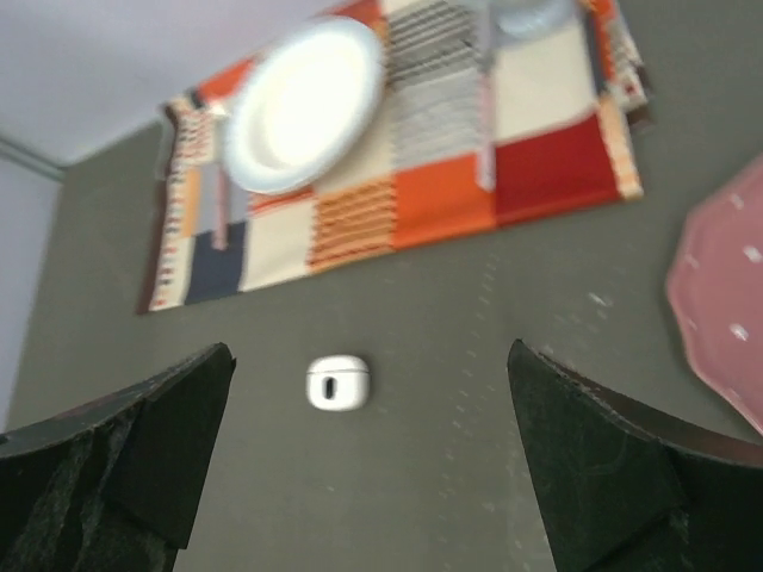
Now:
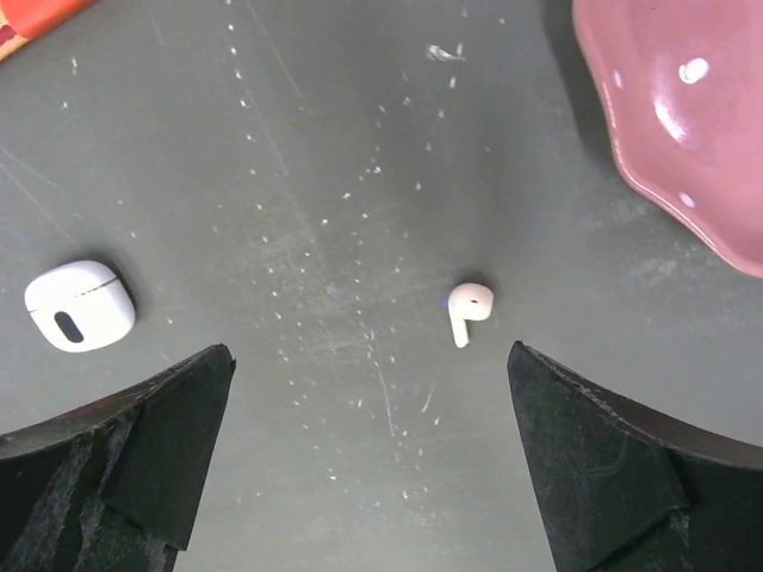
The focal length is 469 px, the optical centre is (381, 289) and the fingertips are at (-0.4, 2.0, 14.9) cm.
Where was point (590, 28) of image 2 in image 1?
[676, 296]
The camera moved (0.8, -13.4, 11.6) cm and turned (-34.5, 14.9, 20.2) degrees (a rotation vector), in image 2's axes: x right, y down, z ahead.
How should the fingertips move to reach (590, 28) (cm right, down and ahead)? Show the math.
In image 1: (676, 296)
Lens distortion: small
With the camera's turn undone = (676, 296) rotated by (34.5, -14.9, -20.2) degrees = (506, -102)
Shift in y = -102 − 28 = -130 px
Pixels from centre = -102 − 289 = -391 px
Depth = (focal length × move down − pixels from centre × move ahead) ÷ shift = (469 × (-13.4) − (-391) × 11.6) ÷ (-130) = (-6284.6 − (-4535.6)) ÷ (-130) = -1749 ÷ (-130) = 13.5 cm
Right of the camera ≈ 6.1 cm
Down from the camera ≈ -7.7 cm
Offset = (right, down, depth) − fingertips = (6.1, -7.7, 13.5) − (-0.4, 2.0, 14.9) = (6.5, -9.7, -1.4) cm
Between the fingers? no
